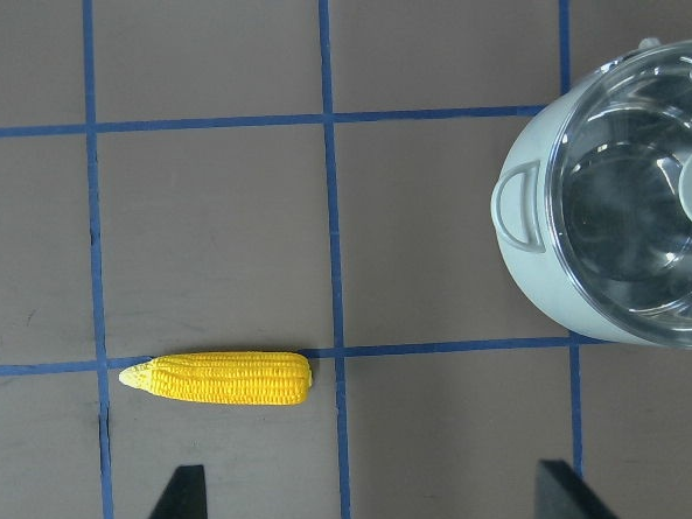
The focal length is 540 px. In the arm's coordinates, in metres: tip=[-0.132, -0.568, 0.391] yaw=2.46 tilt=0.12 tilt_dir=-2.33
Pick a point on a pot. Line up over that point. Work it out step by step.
Pot: at (594, 193)
Spot straight below the gripper: (334, 342)
Error right in the picture ≈ 0.246 m
Error up in the picture ≈ 0.141 m
Picture right, in the arm's axes = (cos(yaw), sin(yaw)) = (cos(2.46), sin(2.46)) = (-0.777, 0.630)
Picture up, in the arm's axes = (-sin(yaw), cos(yaw)) = (-0.630, -0.777)
Move = error right × picture right + error up × picture up = 0.246 × (-0.777, 0.630) + 0.141 × (-0.630, -0.777) = (-0.280, 0.045) m
New position = tip + move = (-0.132, -0.568) + (-0.280, 0.045) = (-0.412, -0.523) m
Distance to move = √((-0.280)² + 0.045²) = 0.284 m
Already lined up (within 0.02 m)? 0.284 ≥ 0.02, so no
